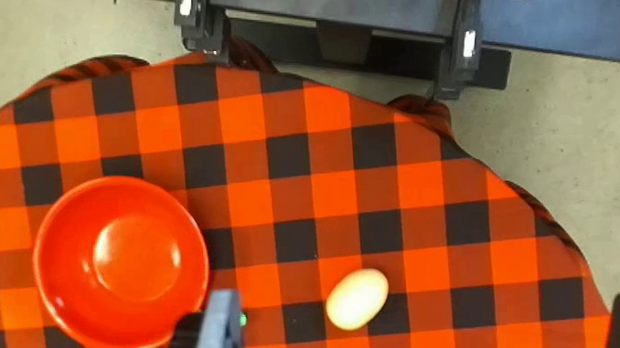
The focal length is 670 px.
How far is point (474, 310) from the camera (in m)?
0.644
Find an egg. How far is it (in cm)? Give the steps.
Location: (357, 297)
Edge pixels: (332, 323), (382, 274)
Size in pixels = √((382 - 332)² + (323 - 274)²) = 70 px
Physical size ≈ 6.6 cm
Distance = focal length · physical size / size in pixels = 670 · 6.6 / 70 = 63.2 cm
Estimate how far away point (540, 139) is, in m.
1.312
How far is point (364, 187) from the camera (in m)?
0.642
